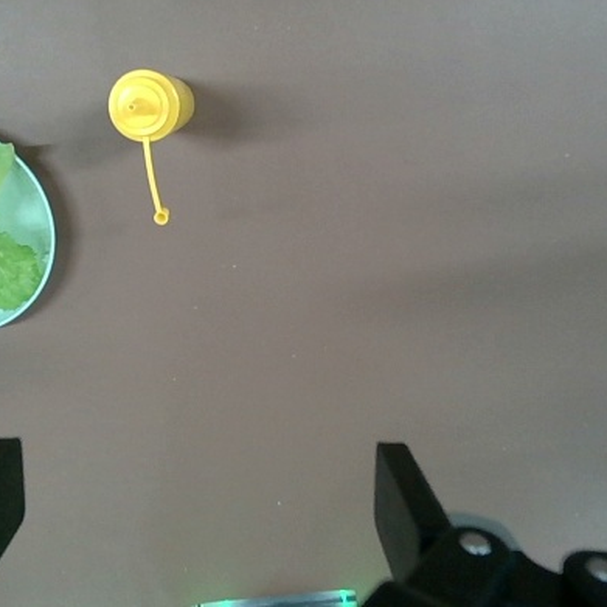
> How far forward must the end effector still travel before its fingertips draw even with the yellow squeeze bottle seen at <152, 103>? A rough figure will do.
0.24 metres
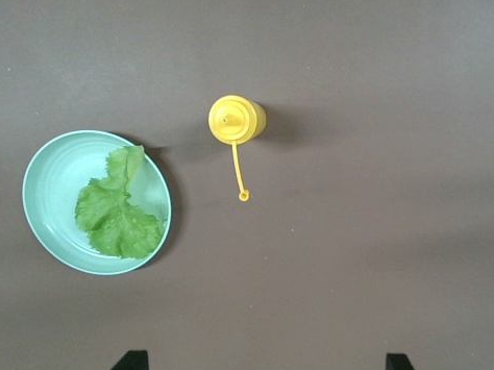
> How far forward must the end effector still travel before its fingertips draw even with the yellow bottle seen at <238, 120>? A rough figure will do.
0.24 metres
